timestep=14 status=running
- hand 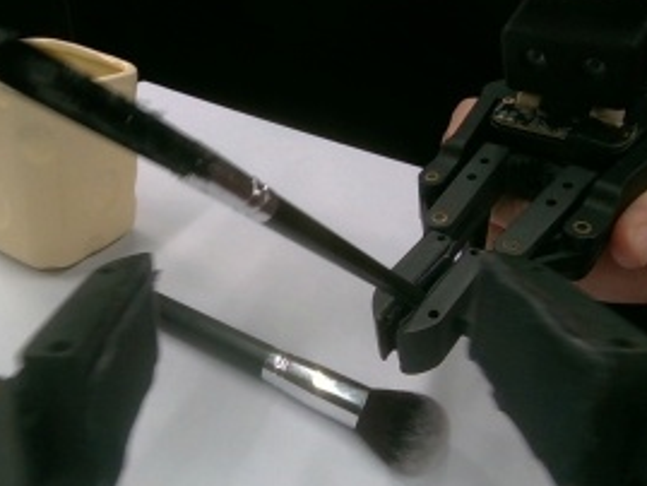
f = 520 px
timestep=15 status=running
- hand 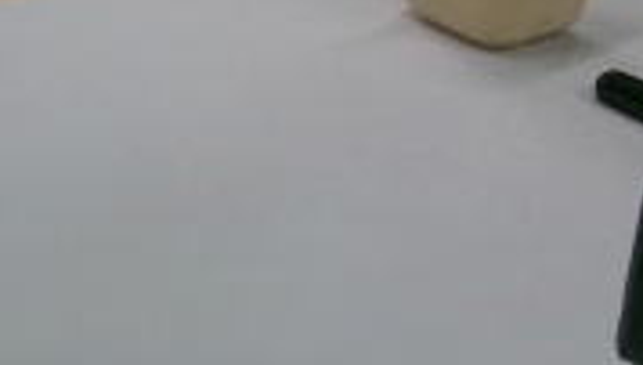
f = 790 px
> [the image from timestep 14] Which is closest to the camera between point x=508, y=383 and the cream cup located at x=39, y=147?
Point x=508, y=383.
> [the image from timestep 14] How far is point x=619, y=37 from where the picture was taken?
6.9 inches.
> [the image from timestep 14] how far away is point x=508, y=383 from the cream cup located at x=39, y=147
9.2 inches.
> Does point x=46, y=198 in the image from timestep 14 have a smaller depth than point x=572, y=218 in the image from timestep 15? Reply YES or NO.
YES.
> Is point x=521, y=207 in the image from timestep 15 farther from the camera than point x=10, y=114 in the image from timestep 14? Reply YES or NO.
YES.
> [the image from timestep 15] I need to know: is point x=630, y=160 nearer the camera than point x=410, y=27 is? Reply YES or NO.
YES.
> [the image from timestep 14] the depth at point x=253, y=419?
9.2 inches.
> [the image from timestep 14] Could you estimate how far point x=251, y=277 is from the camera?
12.7 inches.
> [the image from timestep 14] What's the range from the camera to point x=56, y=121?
9.4 inches.
